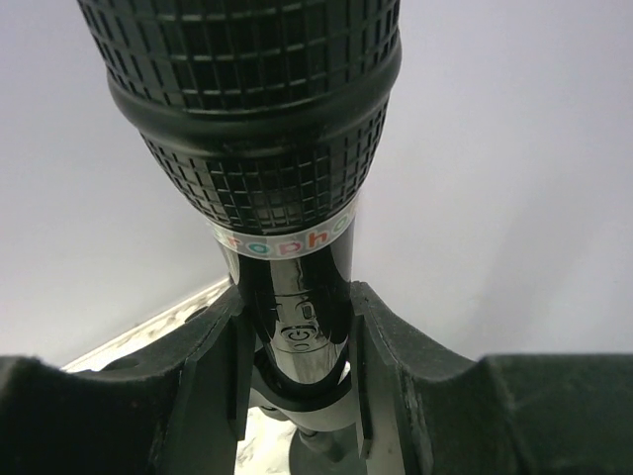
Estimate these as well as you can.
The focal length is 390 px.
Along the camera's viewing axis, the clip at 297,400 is 15.8 cm out.
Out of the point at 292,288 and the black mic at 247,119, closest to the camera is the black mic at 247,119.
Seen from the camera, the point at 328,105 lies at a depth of 5.8 cm.
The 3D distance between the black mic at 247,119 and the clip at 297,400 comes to 13.1 cm.
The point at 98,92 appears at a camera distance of 35.7 cm.
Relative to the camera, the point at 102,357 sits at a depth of 53.1 cm.
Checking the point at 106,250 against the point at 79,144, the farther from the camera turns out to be the point at 106,250.
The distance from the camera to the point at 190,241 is 53.5 cm.
